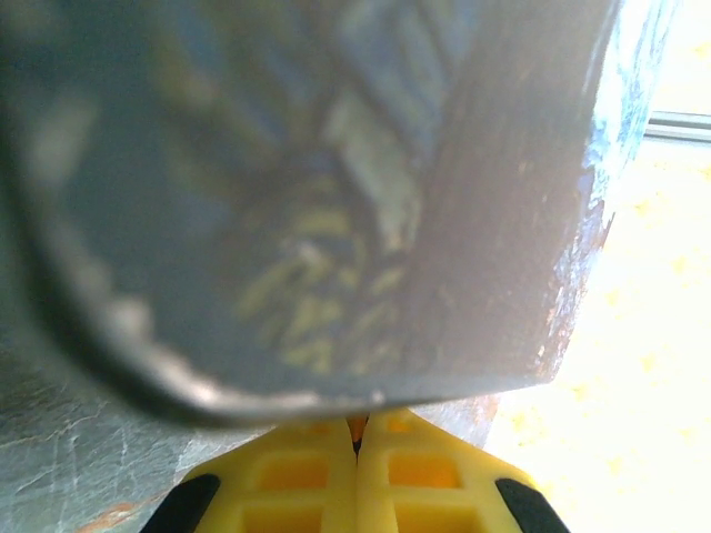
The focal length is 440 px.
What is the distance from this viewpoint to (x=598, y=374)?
23.48 inches

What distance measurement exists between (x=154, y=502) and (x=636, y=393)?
0.636 meters

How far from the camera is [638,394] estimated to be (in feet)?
1.871

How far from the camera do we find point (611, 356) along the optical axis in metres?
0.596

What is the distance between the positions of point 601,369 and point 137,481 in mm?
638

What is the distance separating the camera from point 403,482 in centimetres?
7.0

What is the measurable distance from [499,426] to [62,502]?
630 millimetres

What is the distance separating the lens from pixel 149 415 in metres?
0.105

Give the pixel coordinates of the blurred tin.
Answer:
(333, 189)

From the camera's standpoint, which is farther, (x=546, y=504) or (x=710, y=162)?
(x=710, y=162)

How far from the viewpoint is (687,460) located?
52.9 cm

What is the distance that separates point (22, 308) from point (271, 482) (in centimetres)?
5.2

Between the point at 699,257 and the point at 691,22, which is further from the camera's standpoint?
the point at 699,257

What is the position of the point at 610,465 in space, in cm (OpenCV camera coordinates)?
(33.6, 25.6, 55.9)

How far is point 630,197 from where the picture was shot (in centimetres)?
64.8

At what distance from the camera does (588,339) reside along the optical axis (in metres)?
0.615

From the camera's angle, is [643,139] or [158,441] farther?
[643,139]

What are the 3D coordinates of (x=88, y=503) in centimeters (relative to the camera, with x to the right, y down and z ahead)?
(-5.9, 5.3, 9.7)
